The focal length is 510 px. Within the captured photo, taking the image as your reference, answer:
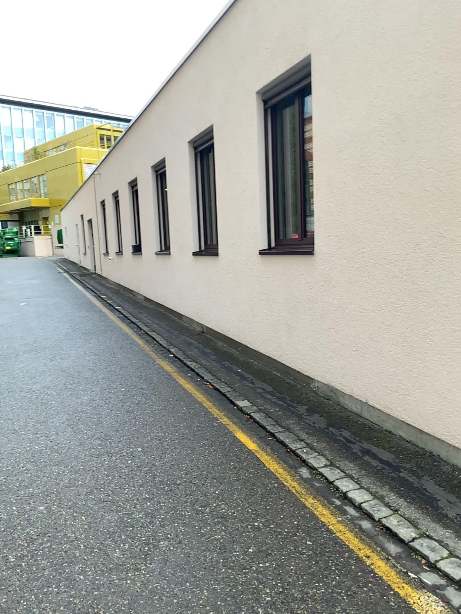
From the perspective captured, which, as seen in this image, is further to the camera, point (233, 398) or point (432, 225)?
point (233, 398)

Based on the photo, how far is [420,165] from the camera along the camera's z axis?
10.9 ft

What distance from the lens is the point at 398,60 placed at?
344 cm

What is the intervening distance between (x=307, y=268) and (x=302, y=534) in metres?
2.69

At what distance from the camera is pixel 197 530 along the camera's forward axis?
8.93 ft

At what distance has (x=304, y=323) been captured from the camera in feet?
16.3

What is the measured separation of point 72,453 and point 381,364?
7.81 ft

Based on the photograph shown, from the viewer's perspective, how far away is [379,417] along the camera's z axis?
4012 mm

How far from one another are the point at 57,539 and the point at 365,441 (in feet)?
7.14

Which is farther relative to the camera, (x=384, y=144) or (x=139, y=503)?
(x=384, y=144)

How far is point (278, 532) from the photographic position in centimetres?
270

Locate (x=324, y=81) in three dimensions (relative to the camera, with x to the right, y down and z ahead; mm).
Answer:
(807, -1866, 4352)

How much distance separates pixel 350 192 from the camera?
161 inches

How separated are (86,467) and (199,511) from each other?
0.94m

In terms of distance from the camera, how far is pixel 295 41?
4934mm

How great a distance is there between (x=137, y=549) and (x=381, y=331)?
232 cm

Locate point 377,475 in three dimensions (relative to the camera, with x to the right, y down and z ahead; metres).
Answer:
(0.95, 1.12, 3.27)

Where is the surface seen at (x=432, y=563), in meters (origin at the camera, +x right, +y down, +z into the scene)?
(0.98, 1.27, 2.47)

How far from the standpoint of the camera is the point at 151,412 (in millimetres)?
4500

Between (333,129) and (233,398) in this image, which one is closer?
(333,129)

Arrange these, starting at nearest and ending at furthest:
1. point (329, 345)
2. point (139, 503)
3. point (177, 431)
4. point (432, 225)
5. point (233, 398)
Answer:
point (139, 503), point (432, 225), point (177, 431), point (329, 345), point (233, 398)

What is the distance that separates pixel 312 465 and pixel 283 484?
0.33 m

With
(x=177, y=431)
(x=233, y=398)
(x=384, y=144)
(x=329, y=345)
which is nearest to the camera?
(x=384, y=144)
